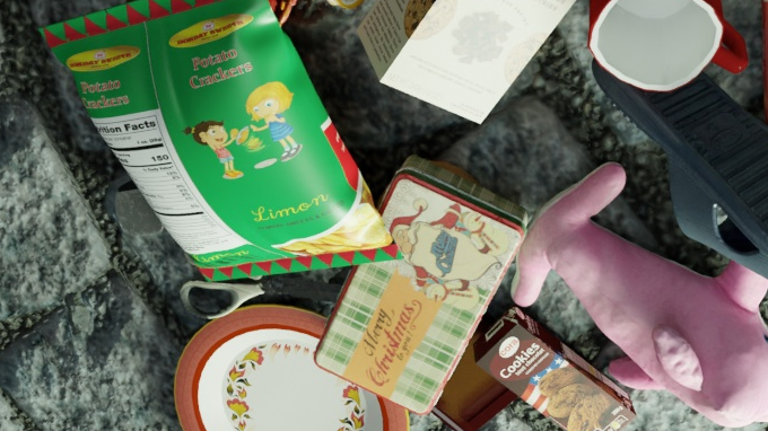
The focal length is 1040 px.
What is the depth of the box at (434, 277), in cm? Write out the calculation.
Opposite edges: (471, 180), (366, 390)
Real size ≈ 19.3 cm
Size in pixels = √((471 − 366)² + (390 − 180)²) = 235 px
Depth = focal length × real size ÷ size in pixels = 1040 × 19.3 ÷ 235 = 85.4 cm
